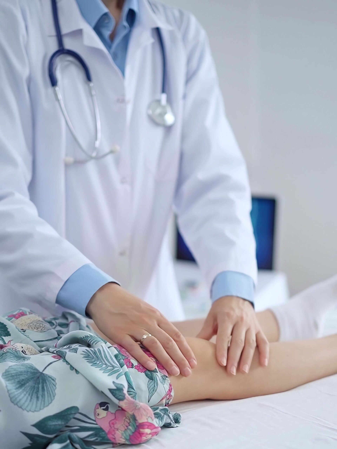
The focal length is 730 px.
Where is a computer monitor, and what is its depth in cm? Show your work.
Pixel: (260, 233)
Edges: (175, 256), (274, 225)
Apparent size = sqrt((274 - 175)^2 + (256 - 225)^2) = 104 px
True size: about 32.7 cm
Depth = focal length * true size / apparent size = 730 * 32.7 / 104 = 229.5 cm
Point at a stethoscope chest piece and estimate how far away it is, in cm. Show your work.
Pixel: (161, 111)
Edges: (155, 99), (168, 126)
Apparent size = sqrt((168 - 155)^2 + (126 - 99)^2) = 30 px
True size: about 5.5 cm
Depth = focal length * true size / apparent size = 730 * 5.5 / 30 = 133.8 cm
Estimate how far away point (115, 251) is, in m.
1.355
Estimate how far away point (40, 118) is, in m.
1.261
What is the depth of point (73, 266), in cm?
114.0
